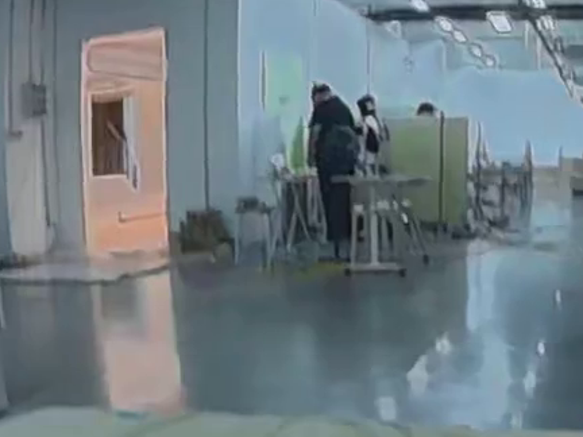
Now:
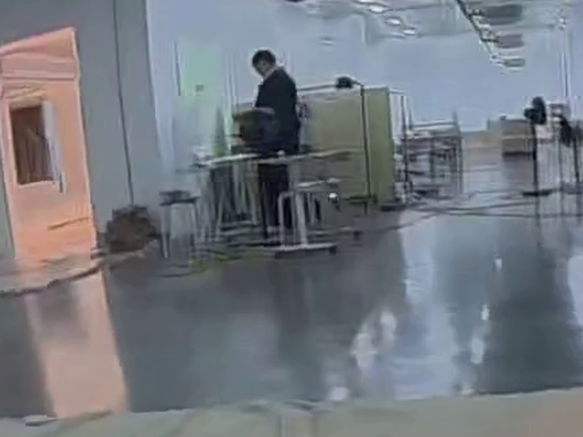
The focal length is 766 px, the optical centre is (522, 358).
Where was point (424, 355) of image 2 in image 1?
[477, 384]
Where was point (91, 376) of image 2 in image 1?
[150, 372]
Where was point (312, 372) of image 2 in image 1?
[369, 391]
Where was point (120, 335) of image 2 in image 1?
[183, 334]
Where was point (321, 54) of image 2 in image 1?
[403, 77]
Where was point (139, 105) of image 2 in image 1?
[223, 111]
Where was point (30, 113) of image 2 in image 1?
[111, 107]
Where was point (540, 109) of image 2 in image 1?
out of view
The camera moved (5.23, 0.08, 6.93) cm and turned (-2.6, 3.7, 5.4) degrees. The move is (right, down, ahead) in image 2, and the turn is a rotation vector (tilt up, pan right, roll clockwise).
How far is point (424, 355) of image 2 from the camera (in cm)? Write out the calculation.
Same point in image 1: (477, 384)
Lens distortion: small
With the camera's turn undone = (477, 384) rotated by (2.6, -3.7, -5.4) degrees = (428, 356)
Disparity in x = 428 - 424 = 4 px, too small to triangulate
Depth by eye ≈ 299.9 cm
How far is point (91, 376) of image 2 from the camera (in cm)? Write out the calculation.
Same point in image 1: (150, 372)
Lens distortion: too large to triangulate
Depth by eye ≈ 306.5 cm
